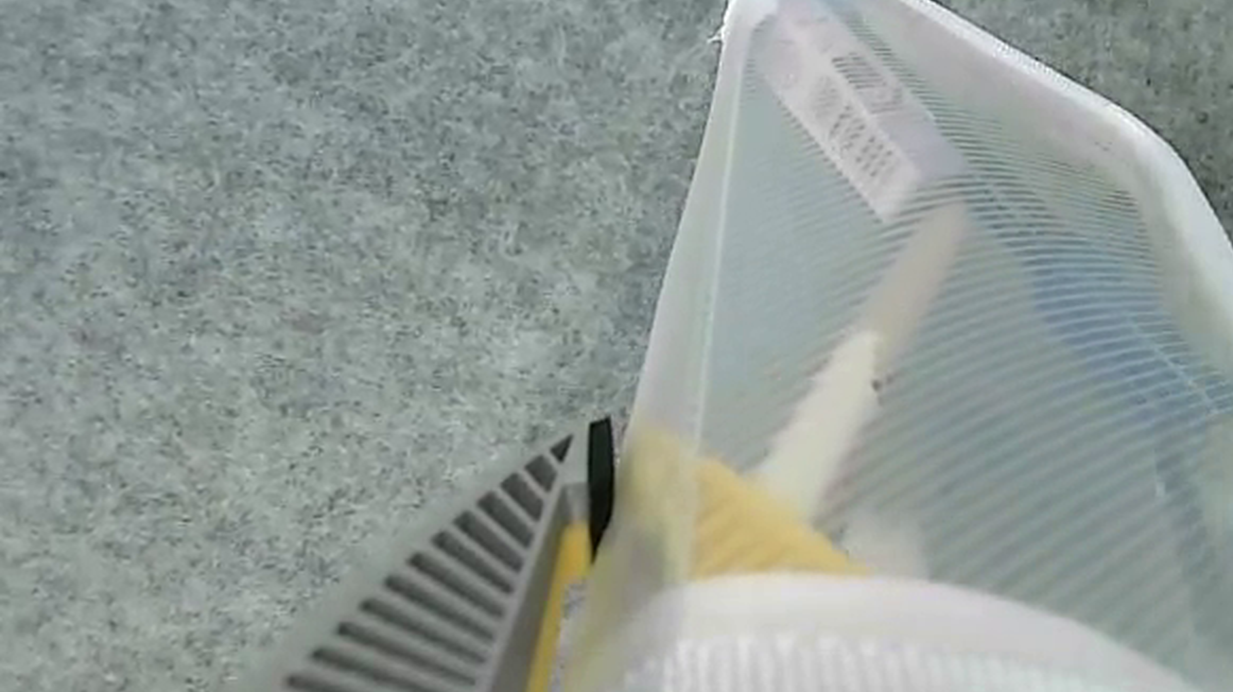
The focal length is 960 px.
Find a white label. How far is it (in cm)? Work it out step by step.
Pixel: (879, 136)
Endpoints: (775, 15), (920, 184)
Size in pixels = √((920 - 775)² + (184 - 15)²) = 223 px
Real size ≈ 4.1 cm
Depth = focal length · real size / size in pixels = 960 · 4.1 / 223 = 17.7 cm
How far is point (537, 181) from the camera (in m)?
0.21
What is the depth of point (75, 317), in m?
0.19
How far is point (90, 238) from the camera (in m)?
0.19
